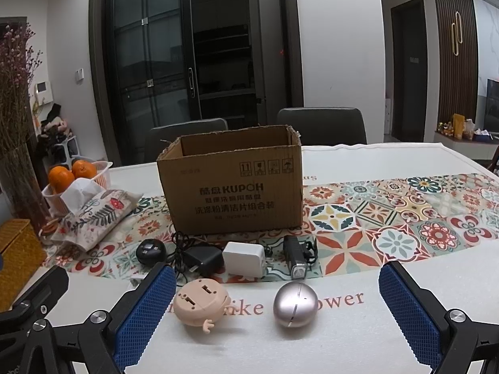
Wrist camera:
**If a lidar swept both from the same distance, which of the white charger cube seen at (244, 259) or the cardboard box seen at (227, 181) would it hit with fewer beams?**
the white charger cube

**Is the statement that the white charger cube seen at (244, 259) outsizes the cardboard box seen at (227, 181) in real life untrue?**
yes

